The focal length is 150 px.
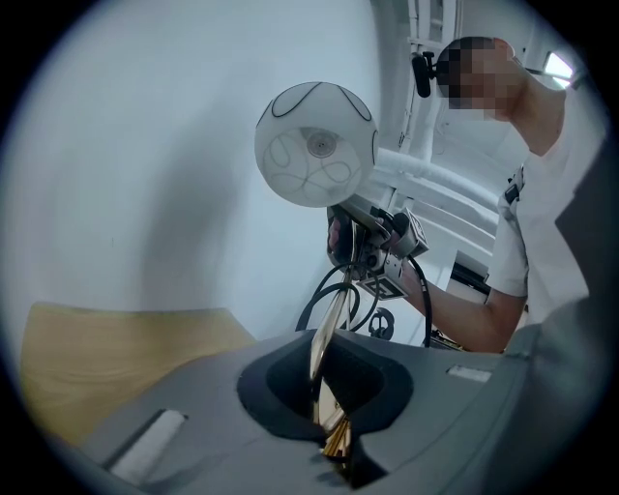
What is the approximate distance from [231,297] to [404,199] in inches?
57.50

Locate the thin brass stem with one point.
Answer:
(326, 339)

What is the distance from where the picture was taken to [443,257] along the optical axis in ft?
3.628

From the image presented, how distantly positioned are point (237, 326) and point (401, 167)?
4.555 feet

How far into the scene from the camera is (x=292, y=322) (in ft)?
4.340

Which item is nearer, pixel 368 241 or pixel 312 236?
pixel 368 241

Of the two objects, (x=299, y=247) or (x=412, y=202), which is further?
(x=412, y=202)

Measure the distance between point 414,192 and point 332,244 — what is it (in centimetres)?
128.4

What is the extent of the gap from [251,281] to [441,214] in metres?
1.699

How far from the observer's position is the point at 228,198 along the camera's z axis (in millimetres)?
369

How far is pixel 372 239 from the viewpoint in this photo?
0.208 metres

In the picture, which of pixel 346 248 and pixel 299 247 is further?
pixel 299 247

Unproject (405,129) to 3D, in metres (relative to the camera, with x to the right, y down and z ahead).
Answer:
(0.998, -1.265, 1.130)

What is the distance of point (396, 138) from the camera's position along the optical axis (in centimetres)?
137.2

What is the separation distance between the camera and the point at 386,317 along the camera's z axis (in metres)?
0.713

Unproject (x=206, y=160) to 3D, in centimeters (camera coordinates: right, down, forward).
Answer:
(-24.9, -20.7, 27.2)

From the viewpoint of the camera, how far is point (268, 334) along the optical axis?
942mm

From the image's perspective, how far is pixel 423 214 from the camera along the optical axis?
1240mm
